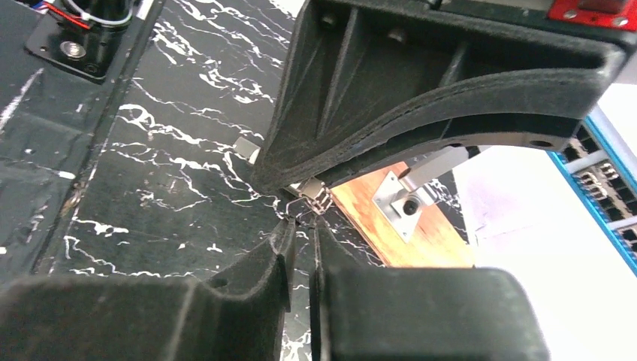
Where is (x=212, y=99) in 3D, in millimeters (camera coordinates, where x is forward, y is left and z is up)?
(435, 143, 113)

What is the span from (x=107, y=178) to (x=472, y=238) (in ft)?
2.306

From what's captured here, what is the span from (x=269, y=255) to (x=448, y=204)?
2.316ft

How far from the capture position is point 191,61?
44.0 cm

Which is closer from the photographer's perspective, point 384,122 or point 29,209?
point 384,122

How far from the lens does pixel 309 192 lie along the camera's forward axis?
5.20 inches

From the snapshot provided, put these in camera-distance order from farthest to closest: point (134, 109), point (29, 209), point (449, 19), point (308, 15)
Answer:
point (134, 109) > point (29, 209) > point (308, 15) > point (449, 19)

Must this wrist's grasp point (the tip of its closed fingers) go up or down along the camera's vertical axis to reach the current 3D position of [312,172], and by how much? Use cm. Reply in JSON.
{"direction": "up", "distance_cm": 2.2}

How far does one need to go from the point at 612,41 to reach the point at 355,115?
7.2cm

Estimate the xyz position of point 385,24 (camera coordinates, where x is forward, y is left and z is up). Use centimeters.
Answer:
(11.0, -2.3, 5.4)

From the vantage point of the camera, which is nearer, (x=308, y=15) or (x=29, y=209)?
(x=308, y=15)

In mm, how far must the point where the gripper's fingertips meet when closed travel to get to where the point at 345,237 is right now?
347

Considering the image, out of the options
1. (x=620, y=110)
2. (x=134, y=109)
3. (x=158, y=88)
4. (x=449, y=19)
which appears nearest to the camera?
(x=449, y=19)

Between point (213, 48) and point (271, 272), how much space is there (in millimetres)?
474

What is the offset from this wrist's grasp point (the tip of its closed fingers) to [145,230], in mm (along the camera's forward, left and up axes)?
(169, 163, -28)

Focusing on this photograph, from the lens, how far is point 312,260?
429 mm

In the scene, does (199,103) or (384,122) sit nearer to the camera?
(384,122)

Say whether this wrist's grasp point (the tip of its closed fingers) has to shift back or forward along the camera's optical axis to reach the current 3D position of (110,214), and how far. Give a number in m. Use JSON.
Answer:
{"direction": "forward", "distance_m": 0.156}

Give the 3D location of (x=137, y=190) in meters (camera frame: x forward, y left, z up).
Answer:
(0.329, 0.184, -0.007)

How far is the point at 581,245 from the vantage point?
594 mm

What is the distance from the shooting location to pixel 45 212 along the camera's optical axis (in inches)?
10.88

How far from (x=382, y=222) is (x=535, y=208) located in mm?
378

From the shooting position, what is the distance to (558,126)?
109 mm

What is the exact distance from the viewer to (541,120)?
4.38 inches

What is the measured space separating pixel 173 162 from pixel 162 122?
5.1 cm

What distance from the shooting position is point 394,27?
10.9 centimetres

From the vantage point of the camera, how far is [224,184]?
394mm
